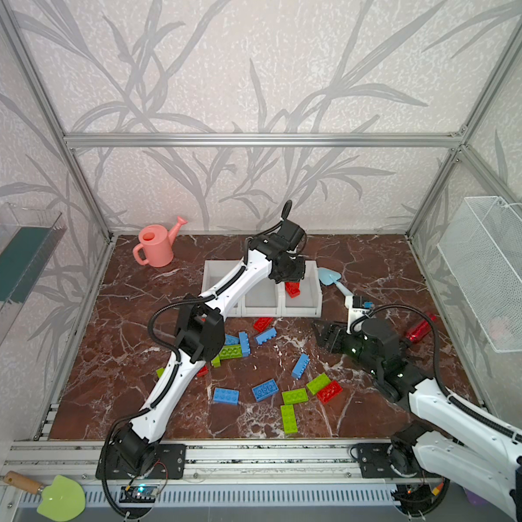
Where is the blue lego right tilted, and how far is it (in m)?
(302, 362), 0.878 m
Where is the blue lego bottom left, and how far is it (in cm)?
(221, 395), 83.5 cm
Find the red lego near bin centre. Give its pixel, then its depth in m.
(262, 324), 0.956 m
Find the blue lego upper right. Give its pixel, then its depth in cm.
(272, 333), 93.6 cm
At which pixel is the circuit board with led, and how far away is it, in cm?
(129, 494), 72.8 cm
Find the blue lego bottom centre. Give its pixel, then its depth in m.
(262, 391), 0.837 m
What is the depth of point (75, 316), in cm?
105.6
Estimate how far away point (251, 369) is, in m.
0.895
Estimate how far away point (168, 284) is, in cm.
108.4
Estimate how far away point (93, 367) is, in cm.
90.4
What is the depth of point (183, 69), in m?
0.834
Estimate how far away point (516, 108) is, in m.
0.802
